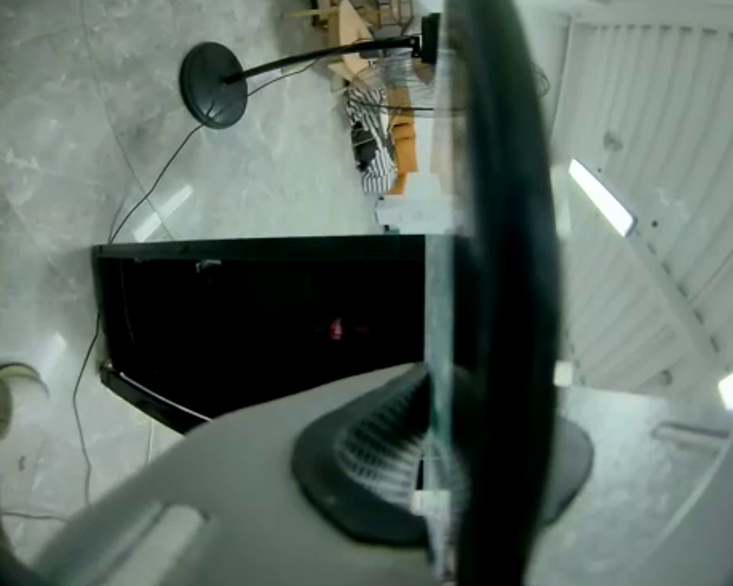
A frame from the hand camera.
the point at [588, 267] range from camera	231.5 cm
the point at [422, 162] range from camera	326.5 cm
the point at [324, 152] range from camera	208.9 cm
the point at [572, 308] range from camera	279.6 cm
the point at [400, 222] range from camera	380.8 cm
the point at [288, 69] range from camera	132.5 cm
